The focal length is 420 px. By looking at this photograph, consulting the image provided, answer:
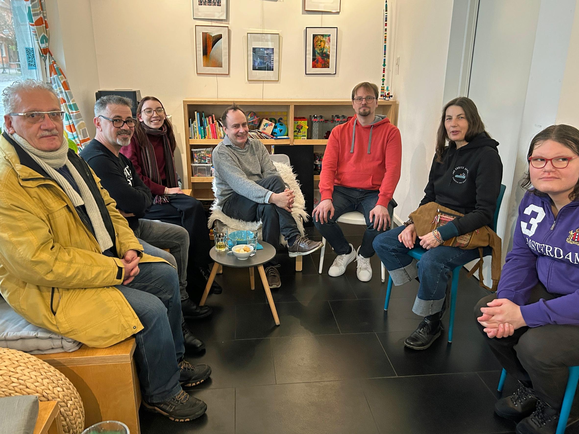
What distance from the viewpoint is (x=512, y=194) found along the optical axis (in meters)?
2.42

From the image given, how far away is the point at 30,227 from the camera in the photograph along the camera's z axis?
142cm

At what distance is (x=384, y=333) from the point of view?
7.67ft

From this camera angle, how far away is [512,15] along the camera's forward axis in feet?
8.36

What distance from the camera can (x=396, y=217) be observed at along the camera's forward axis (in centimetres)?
424

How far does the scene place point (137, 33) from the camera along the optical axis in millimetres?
4168

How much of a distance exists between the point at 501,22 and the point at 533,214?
1.64m

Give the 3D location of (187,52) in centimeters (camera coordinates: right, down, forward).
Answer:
(-104, -168, 425)

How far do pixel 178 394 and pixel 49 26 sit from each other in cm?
318

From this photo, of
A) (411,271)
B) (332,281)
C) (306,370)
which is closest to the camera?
(306,370)

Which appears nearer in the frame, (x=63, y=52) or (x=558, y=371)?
(x=558, y=371)

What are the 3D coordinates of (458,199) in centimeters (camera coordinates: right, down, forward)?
(91, -10, 226)

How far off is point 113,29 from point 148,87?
24.4 inches

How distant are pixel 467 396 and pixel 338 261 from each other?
136 centimetres

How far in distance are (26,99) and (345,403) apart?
1.75m

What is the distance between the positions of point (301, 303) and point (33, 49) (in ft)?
9.06

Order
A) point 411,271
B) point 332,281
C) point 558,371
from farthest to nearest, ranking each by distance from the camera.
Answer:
point 332,281 → point 411,271 → point 558,371

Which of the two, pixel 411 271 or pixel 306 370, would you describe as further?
pixel 411 271

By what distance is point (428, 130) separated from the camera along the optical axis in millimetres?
3426

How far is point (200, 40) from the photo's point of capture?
13.8 feet

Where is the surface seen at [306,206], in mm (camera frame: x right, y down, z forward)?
(175, -110, 4320)

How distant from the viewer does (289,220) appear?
2.88 m

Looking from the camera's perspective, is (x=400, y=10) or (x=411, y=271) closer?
(x=411, y=271)
